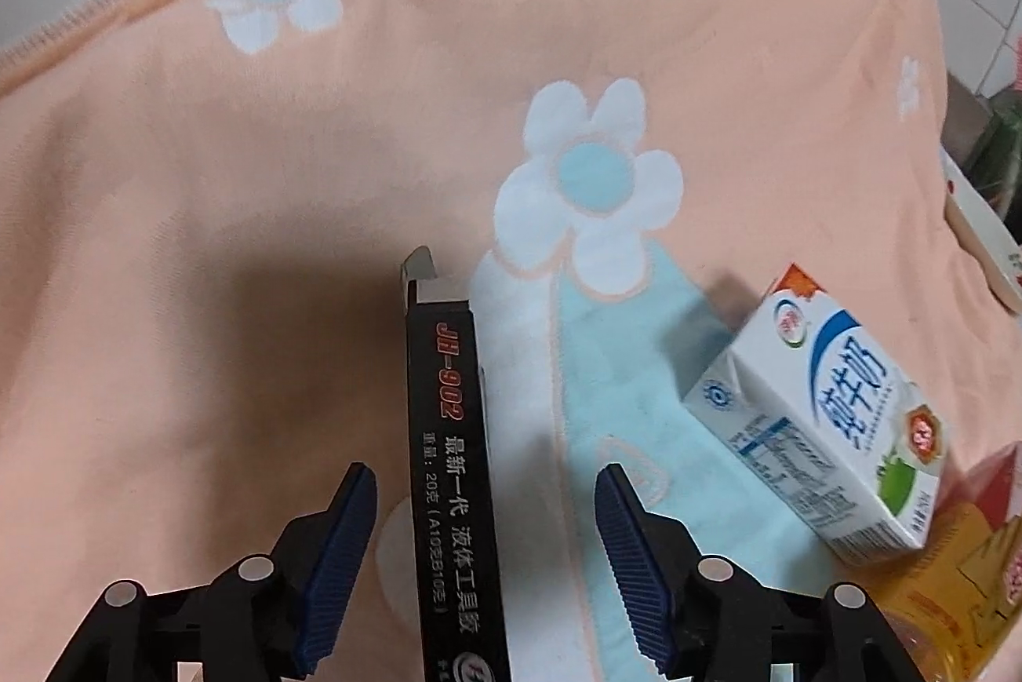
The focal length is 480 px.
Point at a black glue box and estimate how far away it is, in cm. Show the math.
Location: (453, 519)
Endpoints: (411, 493), (490, 485)
Apparent size = √((490 - 411)² + (493 - 485)²) = 79 px
Physical size ≈ 1.8 cm
Depth = focal length · physical size / apparent size = 480 · 1.8 / 79 = 10.9 cm
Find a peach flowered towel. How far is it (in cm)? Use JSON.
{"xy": [131, 328], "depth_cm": 11.2}
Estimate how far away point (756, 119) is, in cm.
19.7
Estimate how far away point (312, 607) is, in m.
0.071
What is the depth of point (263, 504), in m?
0.137
